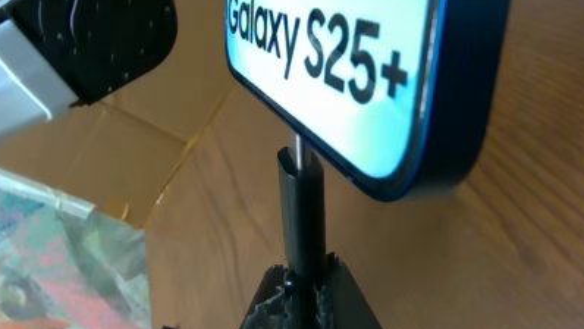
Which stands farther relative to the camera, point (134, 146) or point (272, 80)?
point (134, 146)

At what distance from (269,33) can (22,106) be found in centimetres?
18.5

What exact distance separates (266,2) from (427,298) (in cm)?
34.3

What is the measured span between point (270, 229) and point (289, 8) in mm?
538

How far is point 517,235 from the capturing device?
1.103 feet

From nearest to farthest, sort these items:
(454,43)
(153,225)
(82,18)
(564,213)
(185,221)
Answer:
(454,43) → (82,18) → (564,213) → (185,221) → (153,225)

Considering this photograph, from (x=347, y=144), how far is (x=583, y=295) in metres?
0.296

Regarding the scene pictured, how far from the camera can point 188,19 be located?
0.849 metres

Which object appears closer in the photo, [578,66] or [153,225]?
[578,66]

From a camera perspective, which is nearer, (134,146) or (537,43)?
(537,43)

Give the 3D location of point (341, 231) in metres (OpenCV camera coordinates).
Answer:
(0.050, 0.067, 0.491)

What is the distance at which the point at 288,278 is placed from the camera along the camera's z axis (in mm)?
87

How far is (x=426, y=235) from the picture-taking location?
15.81 inches

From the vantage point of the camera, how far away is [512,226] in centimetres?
34.1

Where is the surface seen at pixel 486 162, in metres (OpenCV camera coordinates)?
(0.156, -0.002, 0.381)

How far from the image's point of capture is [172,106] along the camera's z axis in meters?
0.915

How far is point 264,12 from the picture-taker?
7.8 centimetres

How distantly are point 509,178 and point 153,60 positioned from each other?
274 mm

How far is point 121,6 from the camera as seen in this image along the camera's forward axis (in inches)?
7.91

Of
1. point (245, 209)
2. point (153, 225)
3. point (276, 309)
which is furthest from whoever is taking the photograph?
point (153, 225)

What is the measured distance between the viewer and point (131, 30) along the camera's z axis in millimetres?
207

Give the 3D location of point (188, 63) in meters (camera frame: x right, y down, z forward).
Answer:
(-0.195, -0.190, 0.887)
